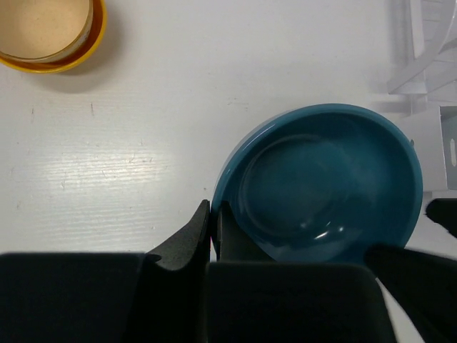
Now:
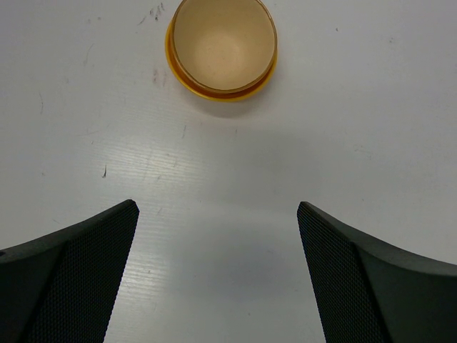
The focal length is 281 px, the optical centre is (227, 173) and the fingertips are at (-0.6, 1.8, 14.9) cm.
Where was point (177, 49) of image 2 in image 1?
out of view
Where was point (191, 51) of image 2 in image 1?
[16, 27]
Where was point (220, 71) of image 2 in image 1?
[56, 41]
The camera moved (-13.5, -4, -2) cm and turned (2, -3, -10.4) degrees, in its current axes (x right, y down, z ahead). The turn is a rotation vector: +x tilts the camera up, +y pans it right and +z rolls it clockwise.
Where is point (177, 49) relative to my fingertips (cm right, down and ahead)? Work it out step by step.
Same point in image 1: out of view, so can't triangulate
Depth by eye: about 28.2 cm
Right of the camera: about -5.1 cm
Down from the camera: about -12.6 cm
From the fingertips = (right, down, depth) - fingertips = (-5.1, -12.6, 28.2) - (-0.6, 1.8, 14.9) = (-4.5, -14.4, 13.3) cm
Between the fingers? no
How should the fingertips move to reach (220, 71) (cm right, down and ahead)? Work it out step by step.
Same point in image 1: (56, 41)
Lens distortion: small
With the camera's turn undone = (56, 41) rotated by (-2, 3, 10.4) degrees = (102, 30)
Shift in x = 102 - 220 = -118 px
Pixels from centre = 102 - 227 = -125 px
Depth = (focal length * move right - pixels from centre * move ahead) / shift = (281 * (-13.5) - (-125) * (-2)) / (-118) = (-3793.5 - 250) / (-118) = -4043.5 / (-118) = 34.3 cm
Right of the camera = (x - centre x) * depth / focal length = (220 - 227) * 34.3 / 281 = -0.9 cm
Down from the camera = (y - centre y) * depth / focal length = (71 - 173) * 34.3 / 281 = -12.5 cm
From the fingertips = (right, down, depth) - fingertips = (-0.9, -12.5, 34.3) - (-0.6, 1.8, 14.9) = (-0.3, -14.3, 19.4) cm
Between the fingers? no
